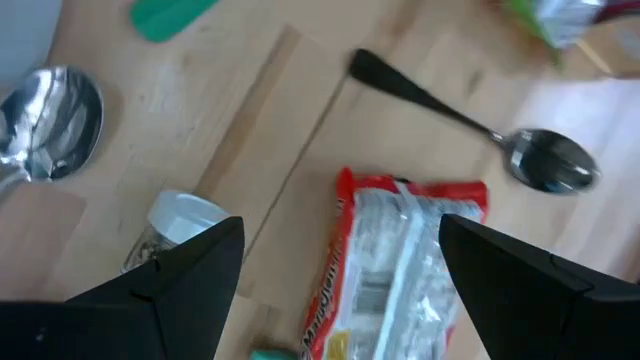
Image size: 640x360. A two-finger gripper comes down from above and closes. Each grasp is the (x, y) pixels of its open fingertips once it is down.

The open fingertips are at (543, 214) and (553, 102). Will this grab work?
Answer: Yes

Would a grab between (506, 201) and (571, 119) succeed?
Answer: Yes

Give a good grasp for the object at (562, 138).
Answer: [[511, 194], [569, 134]]

